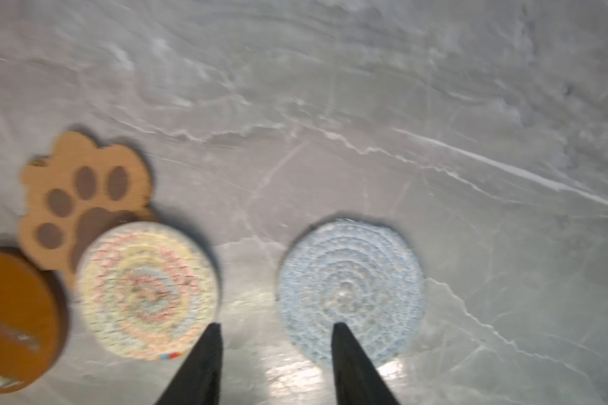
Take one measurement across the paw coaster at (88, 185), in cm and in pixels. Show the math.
Real size ≈ 12.2 cm
Edge pixels: (22, 248), (137, 154)
Size in pixels = √((137 - 22)² + (248 - 154)²) = 149 px
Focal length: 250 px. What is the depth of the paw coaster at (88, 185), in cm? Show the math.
Depth = focal length × real size / size in pixels = 250 × 12.2 / 149 = 20.5 cm
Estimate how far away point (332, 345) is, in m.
0.095
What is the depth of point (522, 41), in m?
0.175
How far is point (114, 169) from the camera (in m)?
0.194
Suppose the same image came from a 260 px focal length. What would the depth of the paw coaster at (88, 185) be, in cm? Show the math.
Depth = focal length × real size / size in pixels = 260 × 12.2 / 149 = 21.3 cm
